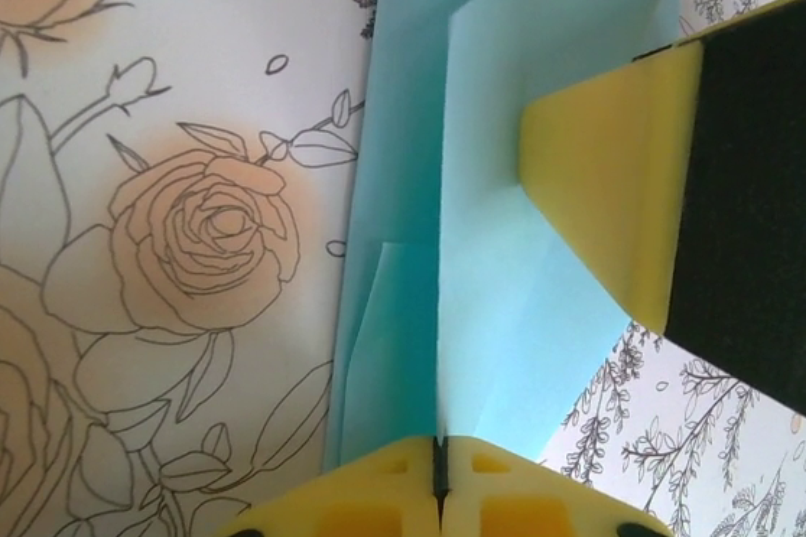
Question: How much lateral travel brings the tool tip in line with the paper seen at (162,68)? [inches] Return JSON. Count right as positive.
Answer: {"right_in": -1.5}

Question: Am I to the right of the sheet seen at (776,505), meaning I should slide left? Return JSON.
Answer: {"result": false}

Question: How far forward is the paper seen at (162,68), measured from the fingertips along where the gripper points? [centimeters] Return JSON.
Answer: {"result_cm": 1.0}

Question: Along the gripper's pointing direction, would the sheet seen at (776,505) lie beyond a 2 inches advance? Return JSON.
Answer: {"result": true}

